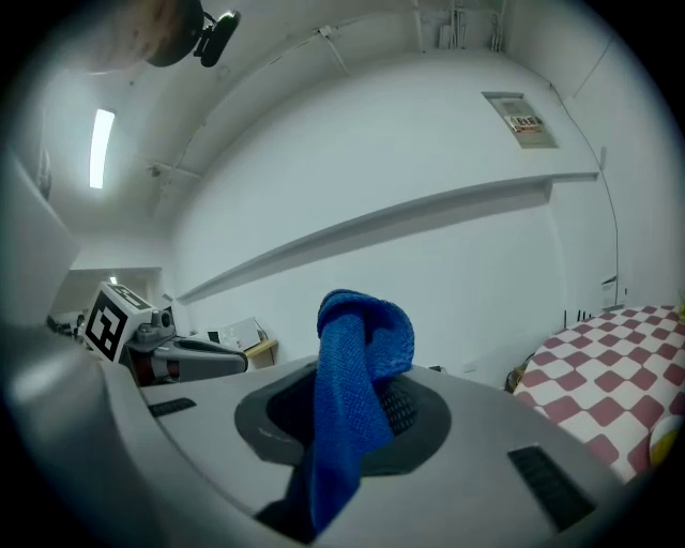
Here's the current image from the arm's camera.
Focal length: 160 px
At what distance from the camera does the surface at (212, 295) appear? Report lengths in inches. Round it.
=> Approx. 70 inches
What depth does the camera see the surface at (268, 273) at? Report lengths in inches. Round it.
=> Approx. 55 inches
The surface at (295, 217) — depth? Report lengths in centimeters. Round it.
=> Approx. 107 centimeters
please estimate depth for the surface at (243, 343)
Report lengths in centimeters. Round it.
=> Approx. 114 centimeters
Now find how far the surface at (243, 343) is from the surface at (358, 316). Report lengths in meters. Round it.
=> Approx. 1.44 meters
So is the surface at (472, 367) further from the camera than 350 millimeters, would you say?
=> Yes
